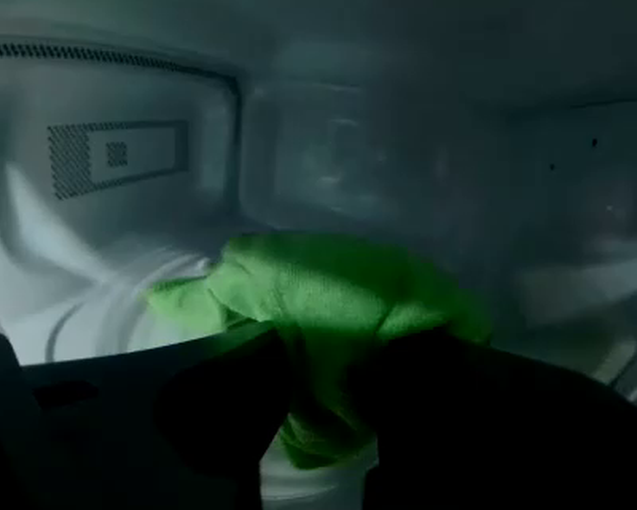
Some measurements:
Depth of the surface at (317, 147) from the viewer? 23.5 cm
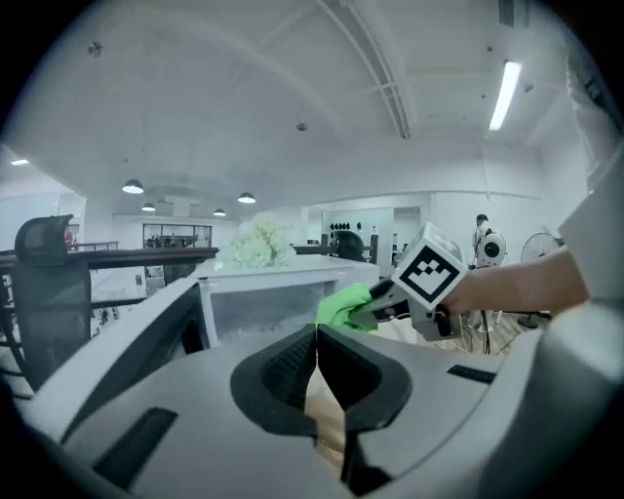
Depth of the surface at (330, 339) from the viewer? 8.9 cm
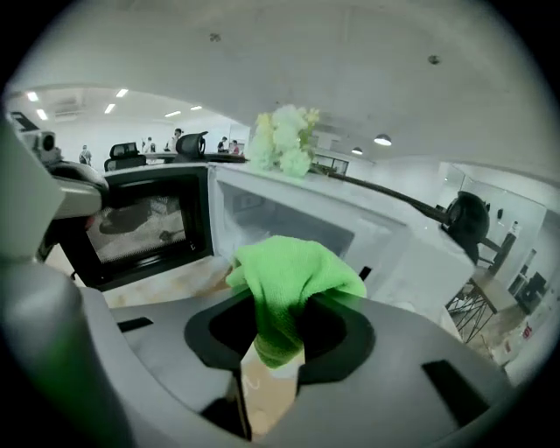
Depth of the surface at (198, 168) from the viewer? 24.1 cm
